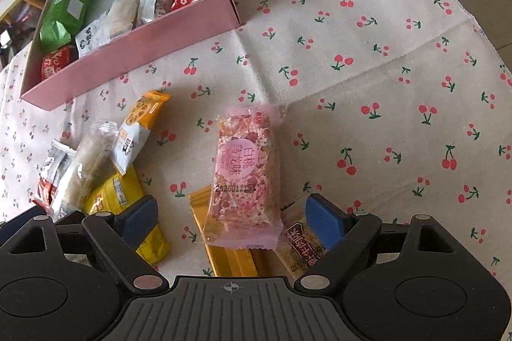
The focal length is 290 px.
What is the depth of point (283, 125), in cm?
19.8
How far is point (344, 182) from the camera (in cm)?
17.2
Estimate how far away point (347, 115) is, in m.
0.19
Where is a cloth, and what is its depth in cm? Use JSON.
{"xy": [408, 116], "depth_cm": 17.0}
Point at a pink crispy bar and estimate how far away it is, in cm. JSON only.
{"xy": [243, 197], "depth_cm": 16.0}
